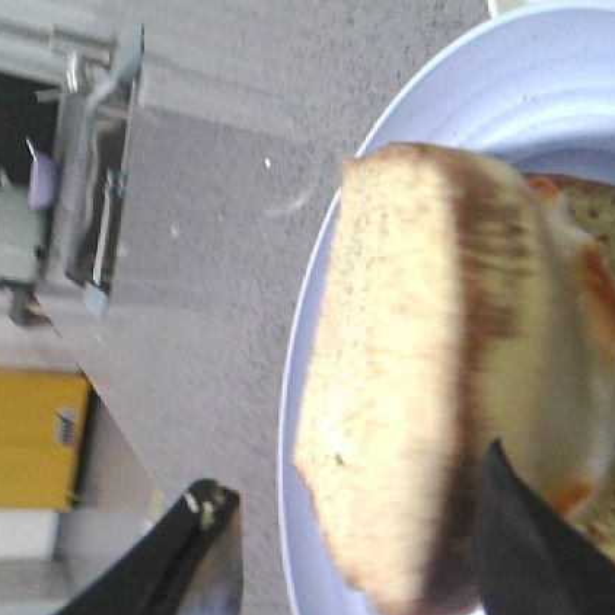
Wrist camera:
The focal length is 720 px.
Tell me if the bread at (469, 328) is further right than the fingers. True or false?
true
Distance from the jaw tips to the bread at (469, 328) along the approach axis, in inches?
1.1 inches
